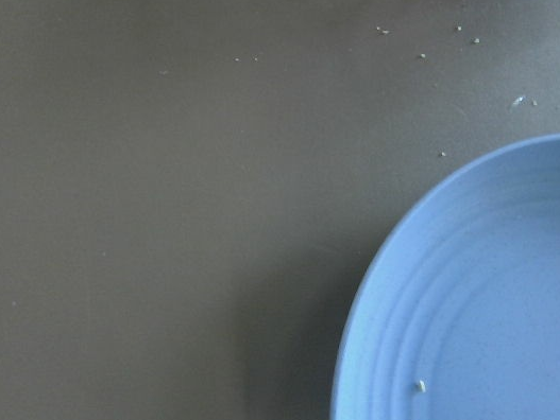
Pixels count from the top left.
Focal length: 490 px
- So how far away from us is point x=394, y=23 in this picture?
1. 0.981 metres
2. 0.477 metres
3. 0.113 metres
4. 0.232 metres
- 4. 0.232 metres
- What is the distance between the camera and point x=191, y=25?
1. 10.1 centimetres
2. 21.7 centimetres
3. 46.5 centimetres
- 2. 21.7 centimetres
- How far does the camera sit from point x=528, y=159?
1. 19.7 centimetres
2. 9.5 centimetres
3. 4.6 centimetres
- 1. 19.7 centimetres
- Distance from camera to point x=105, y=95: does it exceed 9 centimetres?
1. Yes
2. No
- 1. Yes
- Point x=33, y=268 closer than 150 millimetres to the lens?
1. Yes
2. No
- 2. No
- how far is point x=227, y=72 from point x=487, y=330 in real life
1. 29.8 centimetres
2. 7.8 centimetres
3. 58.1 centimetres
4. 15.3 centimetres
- 4. 15.3 centimetres
